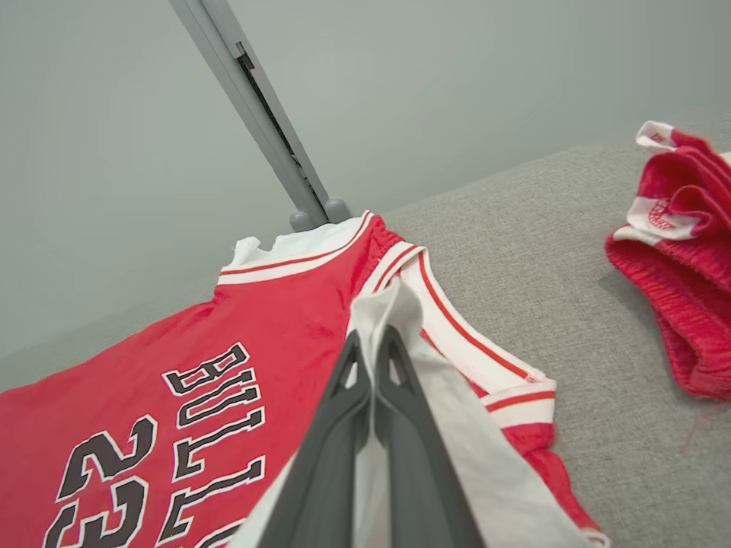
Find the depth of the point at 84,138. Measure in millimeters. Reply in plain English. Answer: The depth is 613 mm.
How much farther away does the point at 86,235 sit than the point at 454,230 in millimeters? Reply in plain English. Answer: Approximately 440 mm.
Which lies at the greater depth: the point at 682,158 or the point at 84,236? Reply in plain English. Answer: The point at 84,236 is the more distant one.
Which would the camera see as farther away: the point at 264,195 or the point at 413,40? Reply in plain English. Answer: The point at 264,195 is deeper.
